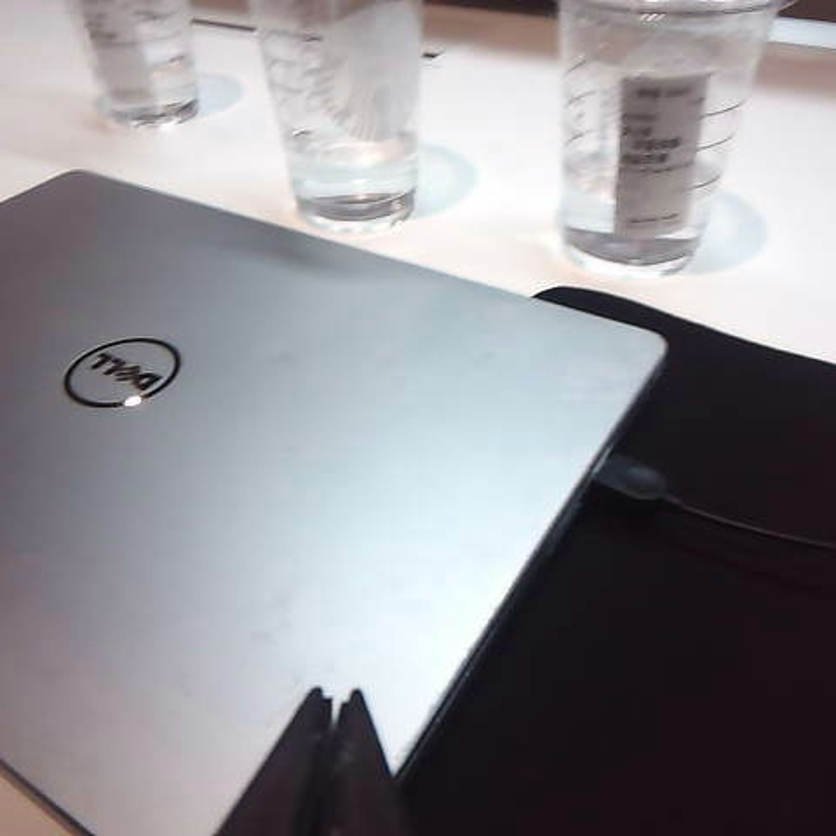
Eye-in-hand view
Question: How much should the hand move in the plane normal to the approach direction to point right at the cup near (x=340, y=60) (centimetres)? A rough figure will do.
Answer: To line the gripper up with the cup near (x=340, y=60) in its own frame, it should move 3 cm to the left and 3 cm up.

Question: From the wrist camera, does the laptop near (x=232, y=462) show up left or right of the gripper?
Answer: The laptop near (x=232, y=462) is positioned to the gripper's left.

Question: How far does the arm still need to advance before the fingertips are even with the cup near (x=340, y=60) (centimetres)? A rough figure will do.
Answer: Counting only the direction the gripper points, the cup near (x=340, y=60) is ahead of the jaw tips by 31 cm.

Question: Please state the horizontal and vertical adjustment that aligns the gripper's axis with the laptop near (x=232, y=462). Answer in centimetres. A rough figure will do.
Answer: The in-plane displacement from the gripper axis to the laptop near (x=232, y=462) amounts to 5 cm to the left and 6 cm down.

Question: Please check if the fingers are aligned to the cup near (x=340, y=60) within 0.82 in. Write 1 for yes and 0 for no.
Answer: 0

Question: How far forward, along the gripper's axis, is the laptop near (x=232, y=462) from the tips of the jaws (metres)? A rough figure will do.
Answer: The axial distance from the jaws to the laptop near (x=232, y=462) is 0.14 m.

